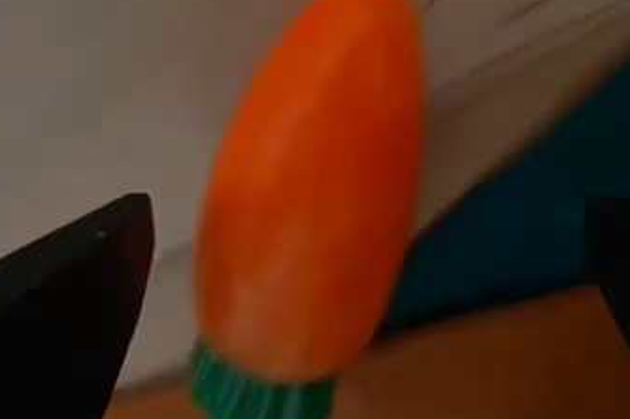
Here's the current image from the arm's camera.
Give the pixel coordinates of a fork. no fork in this image
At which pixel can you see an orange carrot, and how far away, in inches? x=308, y=182, 4 inches
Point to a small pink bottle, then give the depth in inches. not in view
